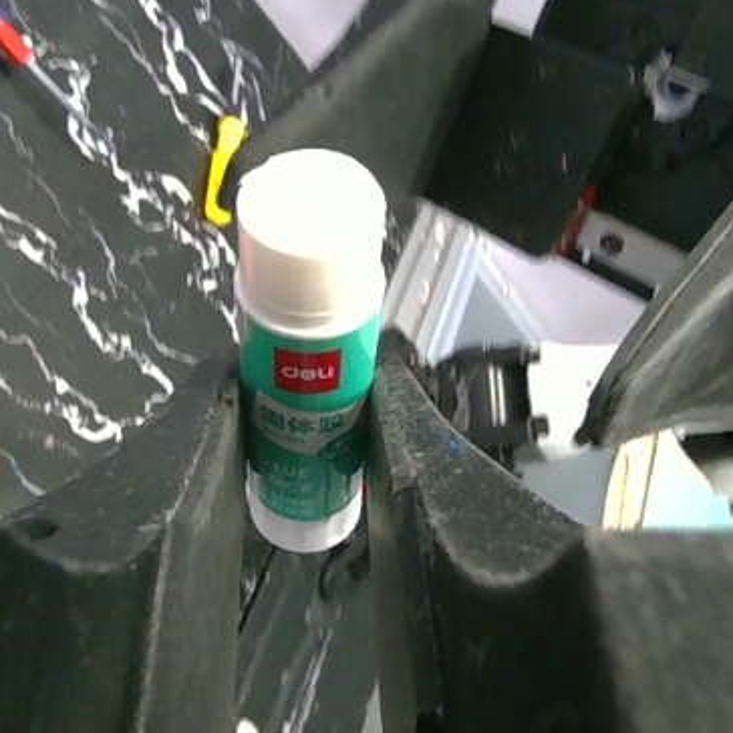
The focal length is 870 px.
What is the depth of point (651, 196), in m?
0.207
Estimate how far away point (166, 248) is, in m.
0.573
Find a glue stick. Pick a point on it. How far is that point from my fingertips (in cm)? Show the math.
Where the fingertips would meet: at (306, 362), depth ≈ 14.9 cm
Glue stick: at (309, 200), depth ≈ 10.1 cm
Ahead = object depth - fingertip depth = 10.1 - 14.9 = -4.8 cm
Right of the fingertips ≈ 0.1 cm
Down from the fingertips ≈ -2.4 cm
Total distance = sqrt(ahead^2 + right^2 + down^2) = sqrt((-4.8)^2 + 0.1^2 + (-2.4)^2) = 5.4 cm
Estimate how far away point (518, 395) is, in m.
0.559
